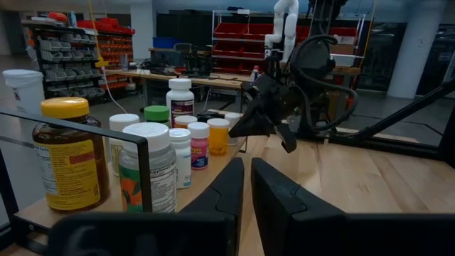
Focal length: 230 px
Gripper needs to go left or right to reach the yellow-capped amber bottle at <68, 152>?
left

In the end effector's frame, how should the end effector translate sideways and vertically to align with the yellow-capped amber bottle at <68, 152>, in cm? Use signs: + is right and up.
[-19.4, -5.7]

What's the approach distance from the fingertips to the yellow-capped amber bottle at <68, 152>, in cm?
13.8

